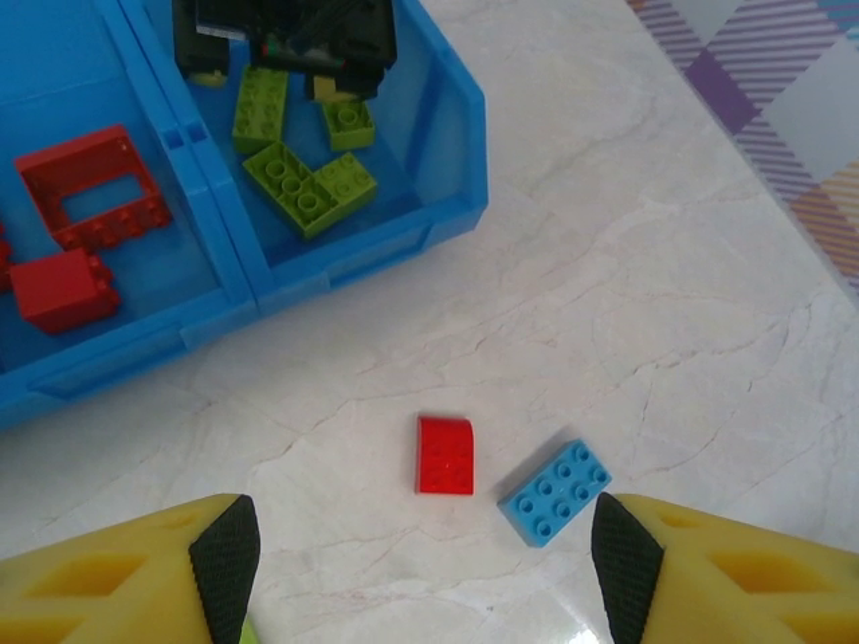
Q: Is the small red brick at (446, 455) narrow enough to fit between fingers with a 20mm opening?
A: Nope.
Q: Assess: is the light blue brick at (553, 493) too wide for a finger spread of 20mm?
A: Yep.
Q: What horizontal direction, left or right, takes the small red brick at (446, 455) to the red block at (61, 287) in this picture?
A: Left.
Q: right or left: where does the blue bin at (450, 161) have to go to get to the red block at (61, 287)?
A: Left.
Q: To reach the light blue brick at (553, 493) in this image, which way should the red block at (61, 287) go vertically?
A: Down.
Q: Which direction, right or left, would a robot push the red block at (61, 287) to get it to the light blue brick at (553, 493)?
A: Right.
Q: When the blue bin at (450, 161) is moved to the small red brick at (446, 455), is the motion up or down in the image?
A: Down.
